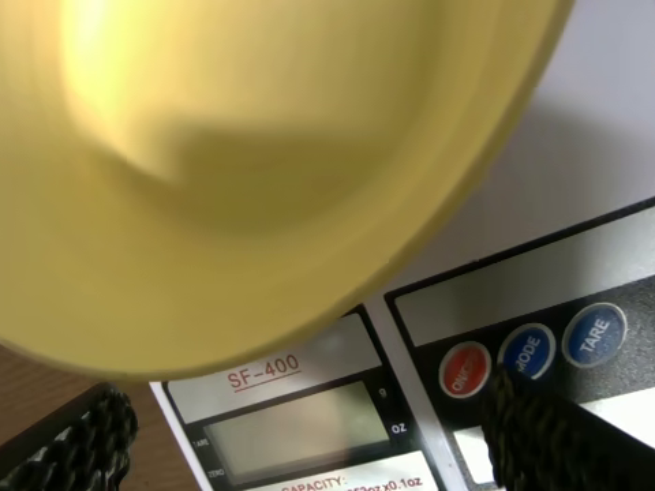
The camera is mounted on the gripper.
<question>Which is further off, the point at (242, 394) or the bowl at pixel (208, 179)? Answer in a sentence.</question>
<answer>I think the point at (242, 394).</answer>
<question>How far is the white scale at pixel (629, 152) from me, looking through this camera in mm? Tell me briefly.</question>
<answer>About 92 millimetres from the camera.</answer>
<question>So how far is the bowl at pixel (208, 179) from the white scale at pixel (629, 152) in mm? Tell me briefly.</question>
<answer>Around 90 millimetres, point to point.</answer>
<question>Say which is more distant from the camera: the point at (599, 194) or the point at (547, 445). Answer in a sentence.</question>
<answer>The point at (599, 194) is further.</answer>
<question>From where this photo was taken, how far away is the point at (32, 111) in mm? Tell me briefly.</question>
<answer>Around 96 millimetres.</answer>
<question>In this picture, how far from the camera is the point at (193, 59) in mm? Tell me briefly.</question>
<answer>Around 103 millimetres.</answer>
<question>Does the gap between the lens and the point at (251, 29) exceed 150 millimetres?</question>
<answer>nope</answer>
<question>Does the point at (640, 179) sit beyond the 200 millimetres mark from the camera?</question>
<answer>nope</answer>
